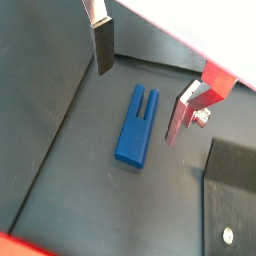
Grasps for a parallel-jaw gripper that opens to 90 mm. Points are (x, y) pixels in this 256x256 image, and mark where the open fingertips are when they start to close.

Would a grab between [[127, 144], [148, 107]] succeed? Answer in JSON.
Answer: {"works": false, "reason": "too_narrow"}

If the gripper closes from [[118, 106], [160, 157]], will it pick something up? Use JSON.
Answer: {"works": true}

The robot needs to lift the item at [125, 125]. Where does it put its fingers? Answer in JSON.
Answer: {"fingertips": [[119, 117], [159, 131]]}

